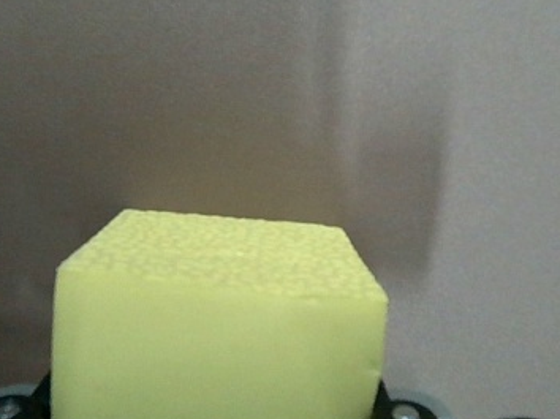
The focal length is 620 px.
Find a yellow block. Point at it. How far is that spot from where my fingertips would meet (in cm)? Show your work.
Where the fingertips would meet: pixel (222, 374), depth: about 16.4 cm
Yellow block: pixel (219, 340), depth: about 10.7 cm
Forward = object depth - fingertip depth = 10.7 - 16.4 = -5.7 cm
Right of the fingertips: about 0.3 cm
Down from the fingertips: about -2.8 cm
Total distance = sqrt(forward^2 + right^2 + down^2) = sqrt((-5.7)^2 + 0.3^2 + (-2.8)^2) = 6.4 cm
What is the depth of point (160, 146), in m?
0.163
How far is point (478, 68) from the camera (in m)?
0.158
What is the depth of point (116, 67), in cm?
16.0
